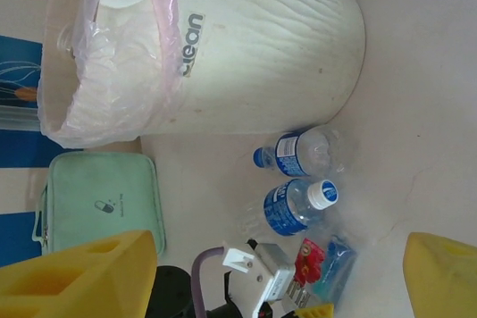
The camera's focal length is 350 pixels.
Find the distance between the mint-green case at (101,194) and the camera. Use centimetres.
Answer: roughly 75.3 cm
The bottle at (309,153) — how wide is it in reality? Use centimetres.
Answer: roughly 5.5 cm
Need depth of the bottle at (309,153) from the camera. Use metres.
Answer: roughly 0.400 m
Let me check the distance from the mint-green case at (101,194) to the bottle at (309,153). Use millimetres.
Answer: roughly 557 mm
